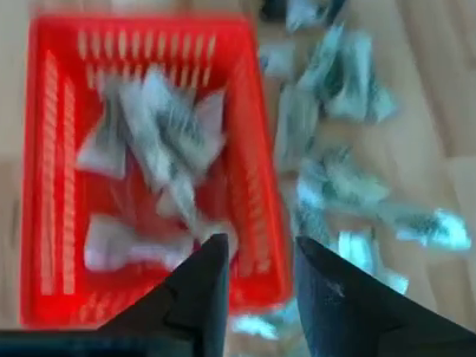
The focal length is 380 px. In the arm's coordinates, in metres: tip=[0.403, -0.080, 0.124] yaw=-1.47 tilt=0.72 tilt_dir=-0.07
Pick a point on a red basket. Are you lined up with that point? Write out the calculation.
Red basket: pixel (83, 45)
Going straight down, the gripper lands at: (221, 296)
Gap right in the picture ≈ -0.082 m
Gap up in the picture ≈ 0.127 m
Picture right, in the arm's axes = (cos(yaw), sin(yaw)) = (cos(-1.47), sin(-1.47)) = (0.101, -0.995)
Picture up, in the arm's axes = (-sin(yaw), cos(yaw)) = (0.995, 0.101)
Move = gap right × picture right + gap up × picture up = -0.082 × (0.101, -0.995) + 0.127 × (0.995, 0.101) = (0.118, 0.094) m
Target = tip + move = (0.403, -0.080) + (0.118, 0.094) = (0.521, 0.014) m
Length of the move = √(0.118² + 0.094²) = 0.151 m
Lined up (within 0.02 m)? 0.151 ≥ 0.02, so no
